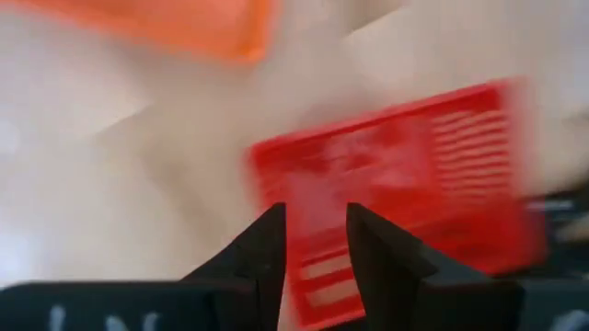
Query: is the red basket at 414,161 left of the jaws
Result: No.
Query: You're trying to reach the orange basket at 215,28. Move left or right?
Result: Left.
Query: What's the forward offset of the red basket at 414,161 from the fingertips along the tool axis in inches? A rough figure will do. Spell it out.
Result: Five inches.
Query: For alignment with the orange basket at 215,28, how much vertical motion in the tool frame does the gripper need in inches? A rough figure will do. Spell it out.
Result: Up: three inches.
